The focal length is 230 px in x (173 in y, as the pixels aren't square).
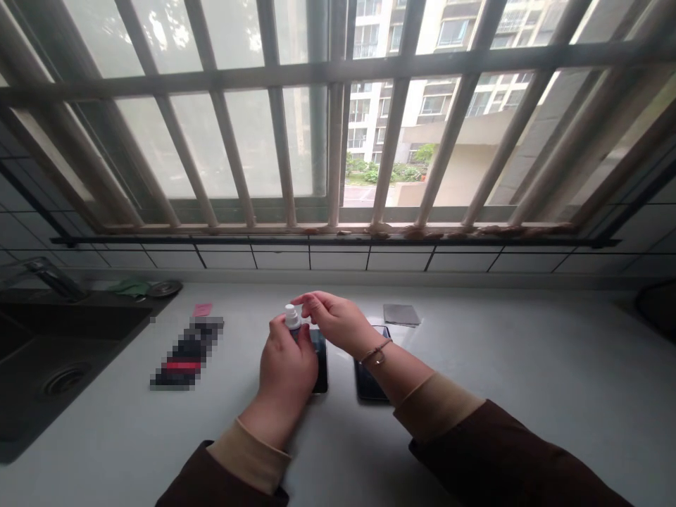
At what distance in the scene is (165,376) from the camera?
0.358 metres

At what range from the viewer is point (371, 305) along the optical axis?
70.7 cm

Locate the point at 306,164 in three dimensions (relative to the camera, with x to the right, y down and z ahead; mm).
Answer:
(-88, -316, 595)

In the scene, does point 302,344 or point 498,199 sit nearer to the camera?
point 302,344

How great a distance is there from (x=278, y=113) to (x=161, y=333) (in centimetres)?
60.7

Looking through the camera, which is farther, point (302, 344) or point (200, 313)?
point (200, 313)

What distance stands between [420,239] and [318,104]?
44.4 centimetres

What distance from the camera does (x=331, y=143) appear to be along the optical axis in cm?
43.1

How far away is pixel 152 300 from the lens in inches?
21.17

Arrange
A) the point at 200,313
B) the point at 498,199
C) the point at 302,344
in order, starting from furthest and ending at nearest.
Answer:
the point at 498,199 > the point at 200,313 > the point at 302,344

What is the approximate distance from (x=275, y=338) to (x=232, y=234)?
0.363 m

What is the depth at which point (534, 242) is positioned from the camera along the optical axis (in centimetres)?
59.2

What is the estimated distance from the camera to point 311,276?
63.4 centimetres

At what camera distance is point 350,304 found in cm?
35.5

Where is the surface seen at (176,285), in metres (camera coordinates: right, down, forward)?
(-0.466, 0.125, 0.587)

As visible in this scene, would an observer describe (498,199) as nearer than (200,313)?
No

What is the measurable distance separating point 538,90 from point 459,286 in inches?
20.21

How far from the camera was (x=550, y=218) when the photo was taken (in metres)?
0.627

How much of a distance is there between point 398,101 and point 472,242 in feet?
1.364

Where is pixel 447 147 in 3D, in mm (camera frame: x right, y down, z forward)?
(192, -256, 446)

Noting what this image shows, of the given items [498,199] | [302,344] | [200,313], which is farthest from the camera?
[498,199]

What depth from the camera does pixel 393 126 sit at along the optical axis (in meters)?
0.414

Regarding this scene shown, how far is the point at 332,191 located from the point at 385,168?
117 mm
